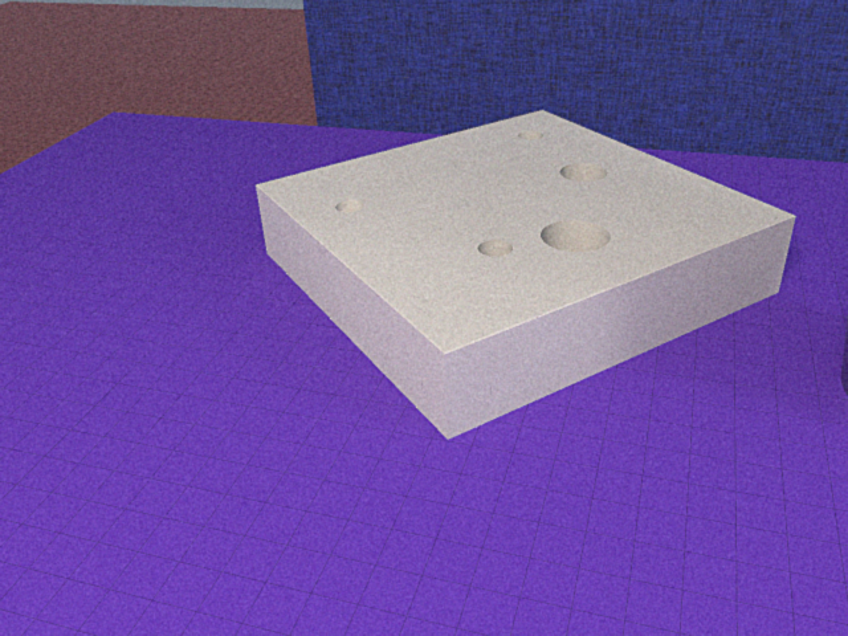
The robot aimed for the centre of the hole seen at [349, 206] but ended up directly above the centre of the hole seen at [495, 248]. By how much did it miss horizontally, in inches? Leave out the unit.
2.9
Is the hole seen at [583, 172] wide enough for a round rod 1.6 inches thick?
No
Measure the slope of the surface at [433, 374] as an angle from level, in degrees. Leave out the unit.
90
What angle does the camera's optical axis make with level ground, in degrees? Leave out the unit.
33
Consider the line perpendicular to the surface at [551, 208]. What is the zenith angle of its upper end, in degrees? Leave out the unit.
0
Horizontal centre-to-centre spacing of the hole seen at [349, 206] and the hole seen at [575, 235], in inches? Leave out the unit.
3.8
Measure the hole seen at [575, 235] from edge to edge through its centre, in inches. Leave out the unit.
1.1
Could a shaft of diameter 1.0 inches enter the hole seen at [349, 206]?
No
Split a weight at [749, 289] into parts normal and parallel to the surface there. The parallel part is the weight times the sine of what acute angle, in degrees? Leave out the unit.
90
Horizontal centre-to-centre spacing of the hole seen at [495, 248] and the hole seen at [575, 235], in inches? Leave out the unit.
1.3
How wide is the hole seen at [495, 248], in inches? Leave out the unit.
0.5
